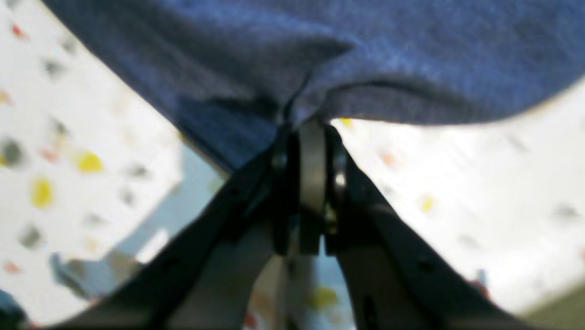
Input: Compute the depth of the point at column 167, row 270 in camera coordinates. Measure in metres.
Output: 0.06 metres
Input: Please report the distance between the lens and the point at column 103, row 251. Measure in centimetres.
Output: 12 centimetres
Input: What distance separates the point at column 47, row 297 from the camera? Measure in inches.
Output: 5 inches
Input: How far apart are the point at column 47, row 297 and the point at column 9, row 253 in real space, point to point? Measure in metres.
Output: 0.02 metres
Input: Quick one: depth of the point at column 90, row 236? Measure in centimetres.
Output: 12 centimetres
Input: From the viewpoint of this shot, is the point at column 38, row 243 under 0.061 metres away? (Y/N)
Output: N
